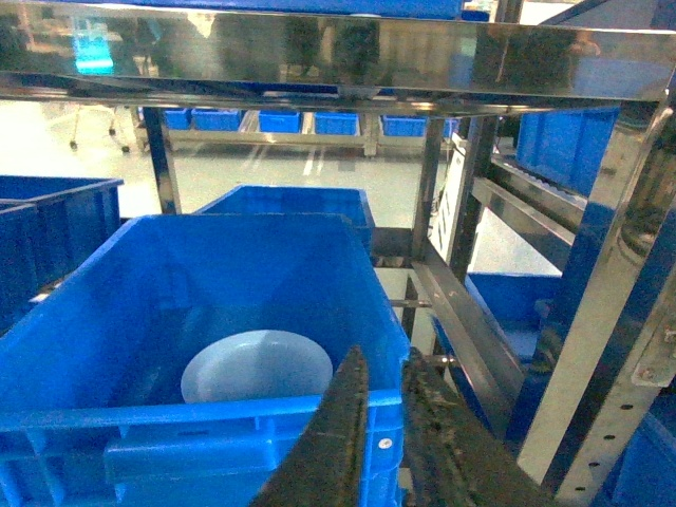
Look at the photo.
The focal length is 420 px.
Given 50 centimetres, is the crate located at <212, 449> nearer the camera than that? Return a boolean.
True
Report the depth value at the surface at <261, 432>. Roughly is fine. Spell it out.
Twenty-eight centimetres
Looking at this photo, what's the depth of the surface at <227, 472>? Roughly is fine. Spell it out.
Twenty-eight centimetres
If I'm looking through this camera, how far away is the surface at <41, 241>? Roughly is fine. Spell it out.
Eighty-three centimetres
